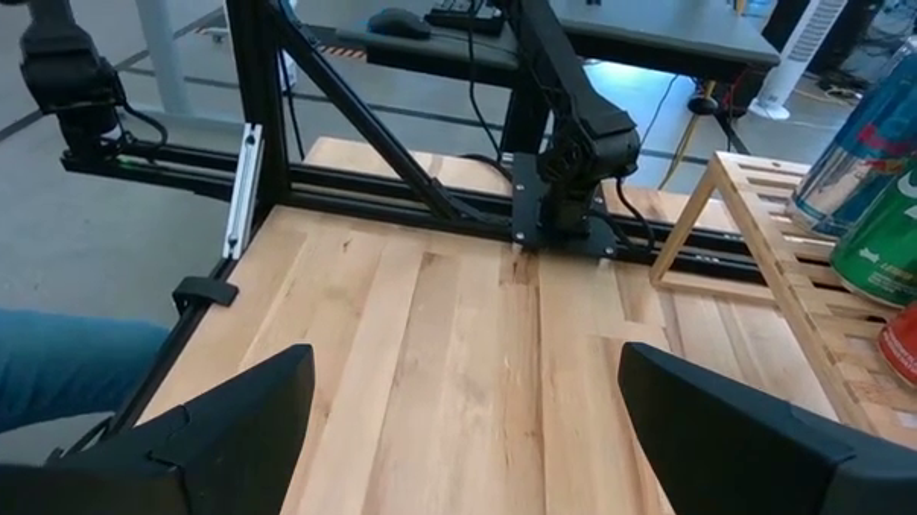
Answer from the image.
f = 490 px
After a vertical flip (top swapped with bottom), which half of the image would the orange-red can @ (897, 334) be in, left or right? right
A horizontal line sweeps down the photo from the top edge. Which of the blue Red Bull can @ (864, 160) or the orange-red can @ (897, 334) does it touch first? the blue Red Bull can
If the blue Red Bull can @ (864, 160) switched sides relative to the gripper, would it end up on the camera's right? no
